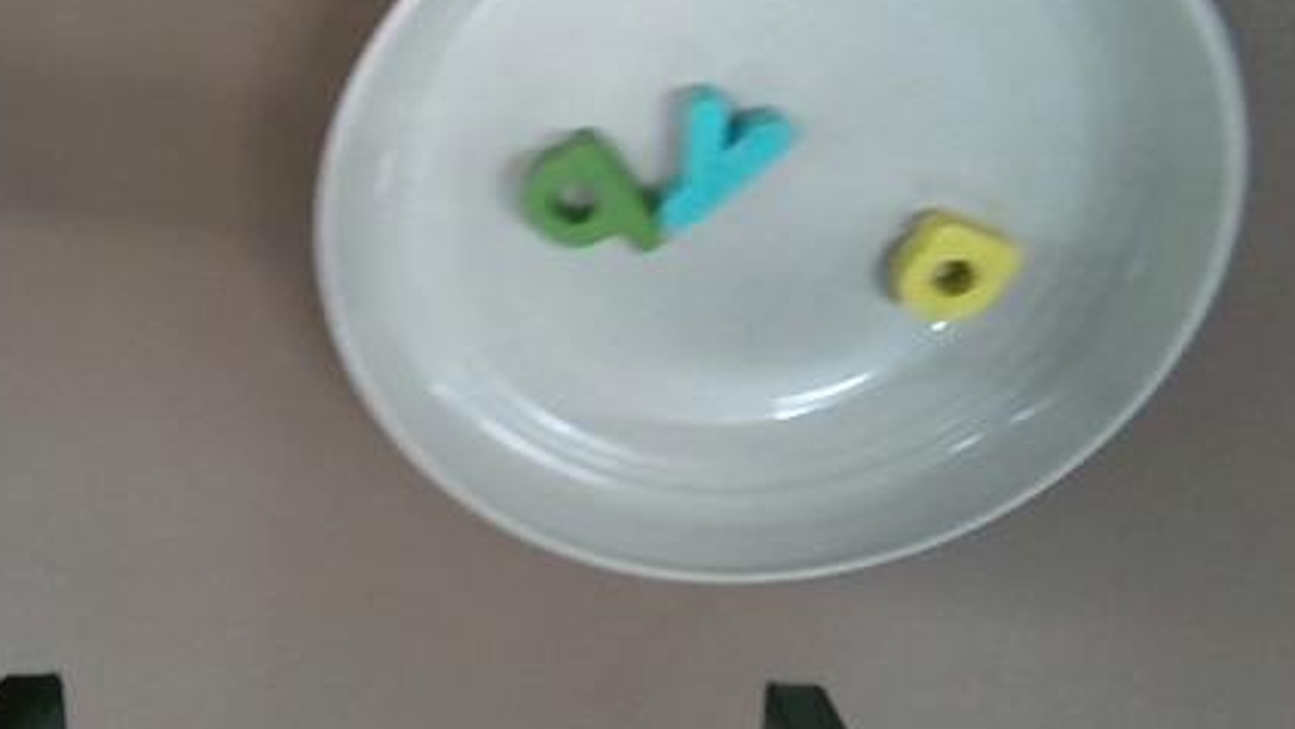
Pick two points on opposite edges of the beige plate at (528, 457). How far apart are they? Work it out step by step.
Real size ≈ 19.5 cm
Opposite edges: (316, 192), (1244, 192)
Size in pixels = 1244 - 316 = 928 px
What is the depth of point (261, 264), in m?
0.296
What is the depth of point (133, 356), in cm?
31.4
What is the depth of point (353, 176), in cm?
25.7
